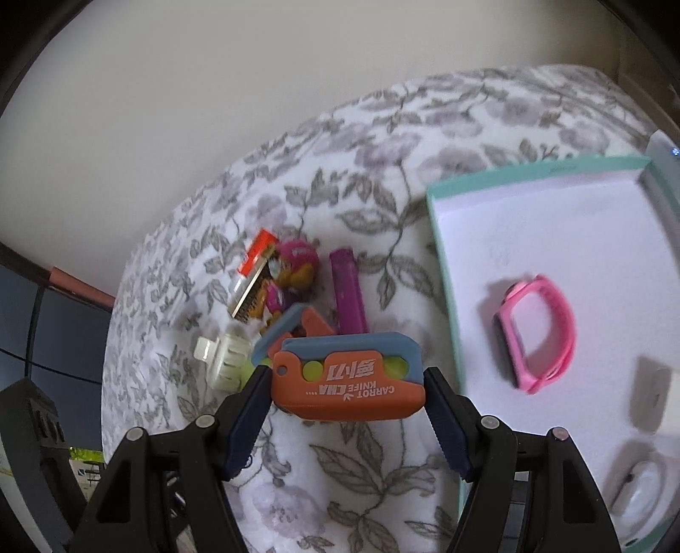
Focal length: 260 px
Give the depth of the spot at [171, 193] relative to the camera. I need it in inches. Leave out the unit. Answer: 18.5
Give the depth of the pink wristband at [540, 336] relative to the camera. I need it in inches. Leave out the unit. Answer: 4.9
Give the depth of the spot at [340, 345] relative to the camera. I need it in inches. Leave out the unit. Answer: 4.7
Give the depth of the spot at [519, 226] relative to the camera. I need it in inches. Leave out the unit. Answer: 5.9
Give the depth of the spot at [407, 87] relative to the camera. I need it in inches. Leave out the unit. Answer: 10.0
Give the depth of the purple lighter at [349, 294] relative to the camera. I need it in inches. Leave out the unit. Answer: 7.5
How far is the teal-rimmed white tray at [447, 271] from the purple lighter at [349, 294] (inches)? Leave out the unit. Answer: 2.9
Checking: how far is the teal-rimmed white tray at [447, 271] from my camera right now (inches)? Leave out the unit. Answer: 5.7
